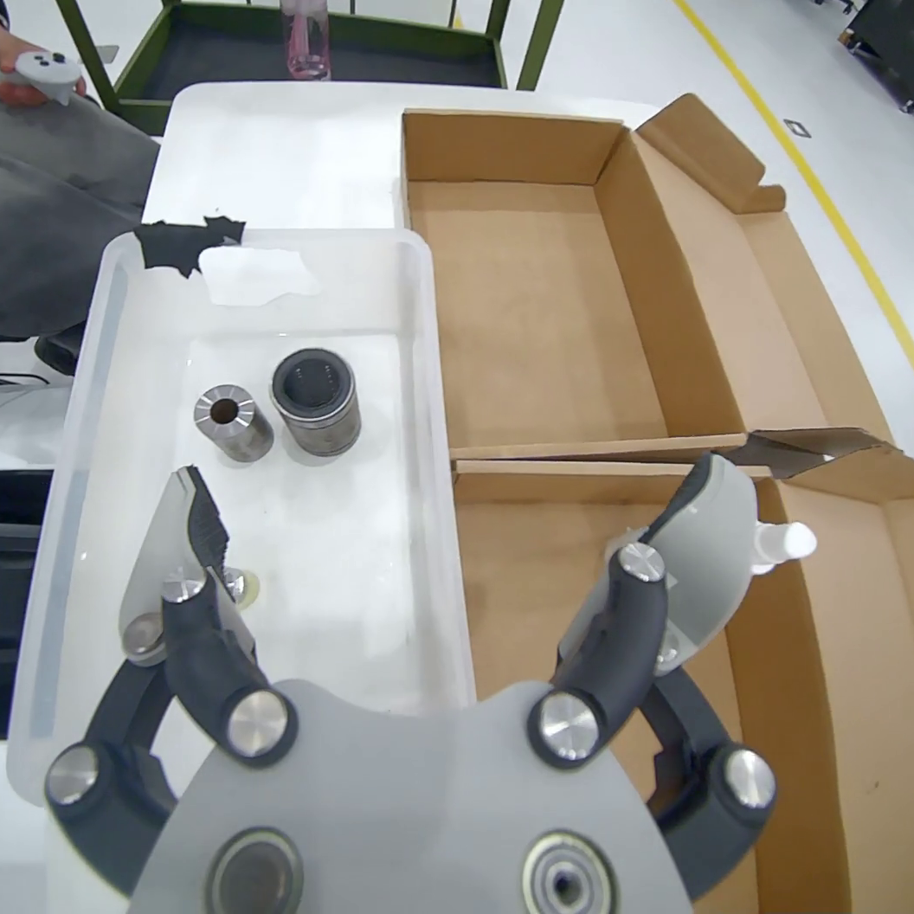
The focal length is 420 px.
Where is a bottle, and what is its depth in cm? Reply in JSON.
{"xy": [305, 17], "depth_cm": 60.6}
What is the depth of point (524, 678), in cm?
27.0
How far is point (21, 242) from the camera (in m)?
0.418
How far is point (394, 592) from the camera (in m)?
0.286
